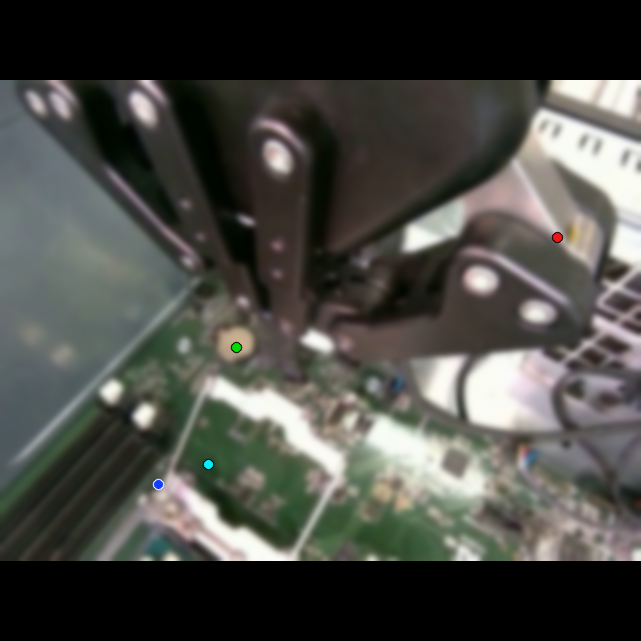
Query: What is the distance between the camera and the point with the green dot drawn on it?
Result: 0.206 m
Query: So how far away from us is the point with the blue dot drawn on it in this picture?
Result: 0.175 m
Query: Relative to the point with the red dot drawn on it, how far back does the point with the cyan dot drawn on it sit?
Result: 0.112 m
